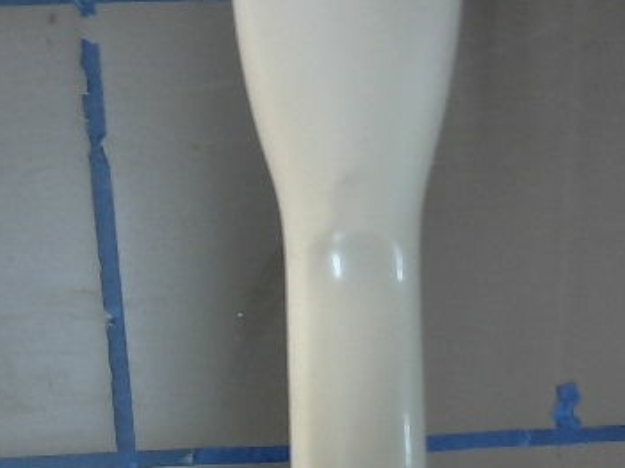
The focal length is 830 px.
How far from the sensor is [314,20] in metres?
0.144

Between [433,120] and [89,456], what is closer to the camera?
[433,120]

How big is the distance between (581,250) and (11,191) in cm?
28.6

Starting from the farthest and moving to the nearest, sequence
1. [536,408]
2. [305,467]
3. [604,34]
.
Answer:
[536,408] → [604,34] → [305,467]

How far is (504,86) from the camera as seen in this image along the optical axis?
0.415m

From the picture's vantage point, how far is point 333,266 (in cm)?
14.3

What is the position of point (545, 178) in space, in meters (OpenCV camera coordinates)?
(0.117, -0.027, 0.423)

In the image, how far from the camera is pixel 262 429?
1.442 feet

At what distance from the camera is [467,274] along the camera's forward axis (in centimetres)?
43.1

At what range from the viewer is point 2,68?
396 mm

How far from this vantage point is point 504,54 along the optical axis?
413 millimetres

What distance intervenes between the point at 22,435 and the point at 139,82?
193mm

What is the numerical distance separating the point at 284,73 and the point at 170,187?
274mm

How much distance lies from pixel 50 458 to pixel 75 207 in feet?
0.443

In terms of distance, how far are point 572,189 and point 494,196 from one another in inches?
1.55

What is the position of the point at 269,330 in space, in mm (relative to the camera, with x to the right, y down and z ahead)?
(-22, 50, 430)

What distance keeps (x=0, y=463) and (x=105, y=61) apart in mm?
215

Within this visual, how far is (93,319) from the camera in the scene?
0.422m

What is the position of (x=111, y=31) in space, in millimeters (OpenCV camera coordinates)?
(-94, -94, 397)

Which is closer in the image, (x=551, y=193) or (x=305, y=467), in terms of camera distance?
(x=305, y=467)

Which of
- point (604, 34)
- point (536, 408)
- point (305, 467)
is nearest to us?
point (305, 467)

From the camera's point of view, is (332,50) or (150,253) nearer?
(332,50)

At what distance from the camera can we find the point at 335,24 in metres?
0.143
